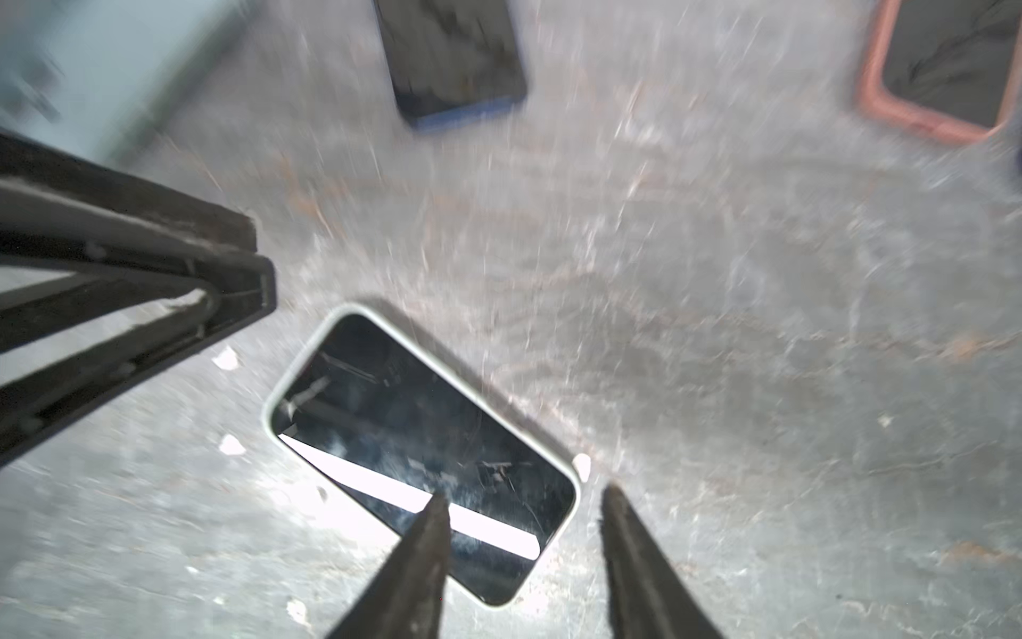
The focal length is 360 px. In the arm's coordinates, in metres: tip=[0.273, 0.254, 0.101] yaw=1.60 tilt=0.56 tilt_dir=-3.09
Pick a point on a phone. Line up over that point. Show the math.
Phone: at (448, 41)
Where the gripper would land: (522, 428)
Error right in the image ≈ -0.039 m
Error up in the image ≈ 0.189 m
Image right, in the arm's axes = (cos(yaw), sin(yaw)) = (cos(1.60), sin(1.60)) = (-0.029, 1.000)
Image up, in the arm's axes = (-sin(yaw), cos(yaw)) = (-1.000, -0.029)
Move = error right · image right + error up · image up = -0.039 · (-0.029, 1.000) + 0.189 · (-1.000, -0.029) = (-0.188, -0.044) m
Target = tip + move = (0.273, 0.254) + (-0.188, -0.044) = (0.085, 0.210) m
Distance to move = √((-0.188)² + (-0.044)²) = 0.193 m
Already lined up (within 0.02 m)? 0.193 ≥ 0.02, so no
